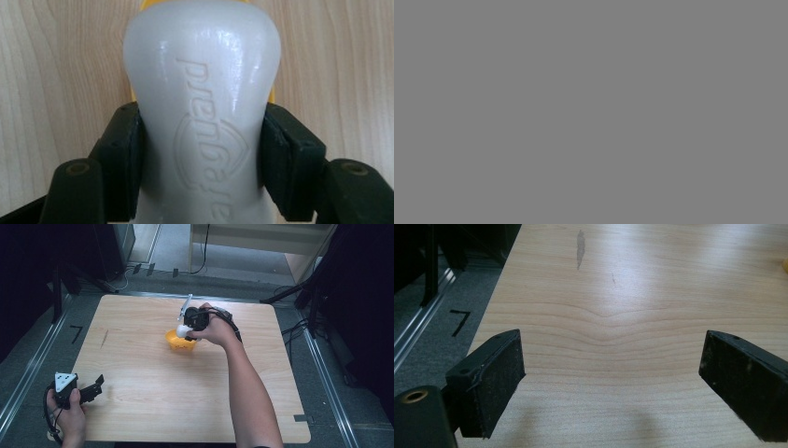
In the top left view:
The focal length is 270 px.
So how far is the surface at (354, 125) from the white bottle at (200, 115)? 0.187 m
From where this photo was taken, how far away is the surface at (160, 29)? 0.079 m
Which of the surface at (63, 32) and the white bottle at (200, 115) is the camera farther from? The surface at (63, 32)
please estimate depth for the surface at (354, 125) 0.221 m
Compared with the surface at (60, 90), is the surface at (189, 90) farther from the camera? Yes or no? No
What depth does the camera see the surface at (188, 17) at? 0.079 m
